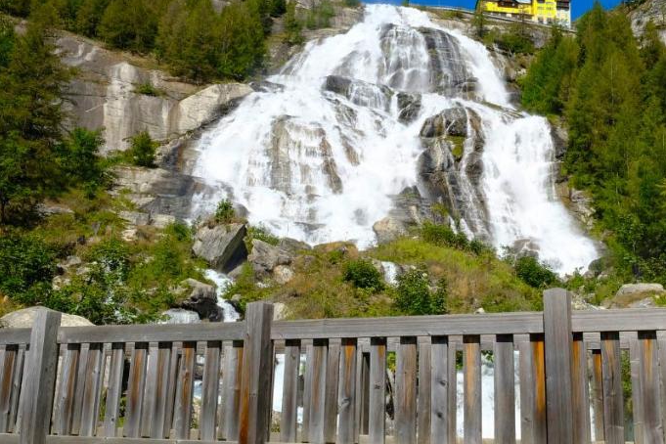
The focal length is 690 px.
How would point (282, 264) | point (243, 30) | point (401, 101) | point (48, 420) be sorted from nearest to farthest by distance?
point (48, 420) → point (282, 264) → point (401, 101) → point (243, 30)

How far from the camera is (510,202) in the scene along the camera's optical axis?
3481cm

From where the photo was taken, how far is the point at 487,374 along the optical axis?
690 inches

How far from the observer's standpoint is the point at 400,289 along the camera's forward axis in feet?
75.8

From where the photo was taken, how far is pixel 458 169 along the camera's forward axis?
116 ft

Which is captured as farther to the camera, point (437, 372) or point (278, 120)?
point (278, 120)

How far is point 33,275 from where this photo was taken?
2136 cm

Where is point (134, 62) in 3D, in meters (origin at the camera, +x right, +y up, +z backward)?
(-12.81, 10.59, -47.68)

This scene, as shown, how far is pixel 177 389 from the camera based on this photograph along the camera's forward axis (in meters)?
5.93

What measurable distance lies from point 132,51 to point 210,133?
19.3 meters

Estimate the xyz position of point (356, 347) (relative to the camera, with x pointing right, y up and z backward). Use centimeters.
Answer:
(19, -93, -516)

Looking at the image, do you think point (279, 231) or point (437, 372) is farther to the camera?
point (279, 231)

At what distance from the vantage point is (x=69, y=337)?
21.1ft

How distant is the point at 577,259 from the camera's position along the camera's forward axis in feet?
100

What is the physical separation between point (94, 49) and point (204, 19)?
353 inches

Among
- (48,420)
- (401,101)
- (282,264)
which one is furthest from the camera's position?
(401,101)

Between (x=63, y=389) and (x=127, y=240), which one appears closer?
(x=63, y=389)

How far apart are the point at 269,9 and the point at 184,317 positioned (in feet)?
183

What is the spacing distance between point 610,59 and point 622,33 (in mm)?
10229

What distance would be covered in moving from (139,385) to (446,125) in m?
33.1

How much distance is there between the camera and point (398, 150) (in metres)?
36.5

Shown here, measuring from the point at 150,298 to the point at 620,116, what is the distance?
93.8 feet

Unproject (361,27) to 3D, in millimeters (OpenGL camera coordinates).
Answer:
(2720, 17775, -62922)
